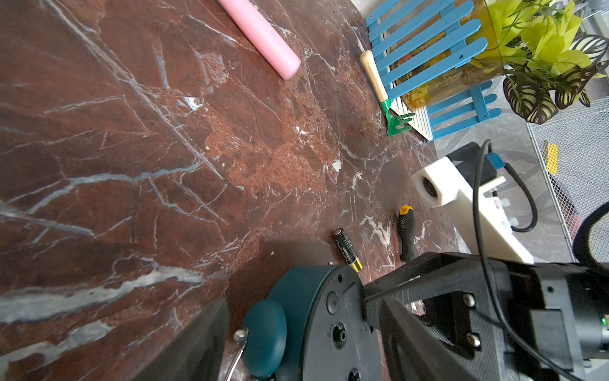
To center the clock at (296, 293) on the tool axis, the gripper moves 0.004 m to the left and 0.030 m down.
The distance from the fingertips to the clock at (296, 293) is 0.044 m.
